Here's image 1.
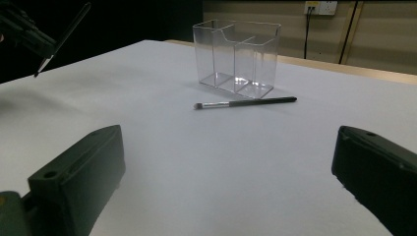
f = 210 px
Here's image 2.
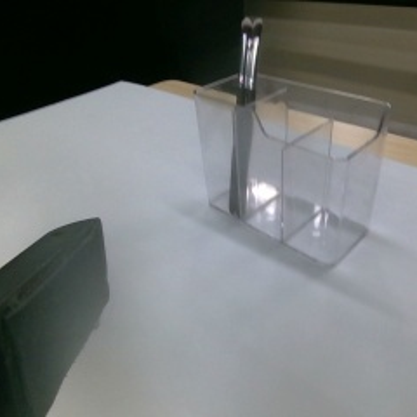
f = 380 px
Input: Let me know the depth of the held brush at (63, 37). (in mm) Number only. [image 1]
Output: 312
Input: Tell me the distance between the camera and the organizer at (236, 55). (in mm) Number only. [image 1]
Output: 313
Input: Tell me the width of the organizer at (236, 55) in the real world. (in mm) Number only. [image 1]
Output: 133
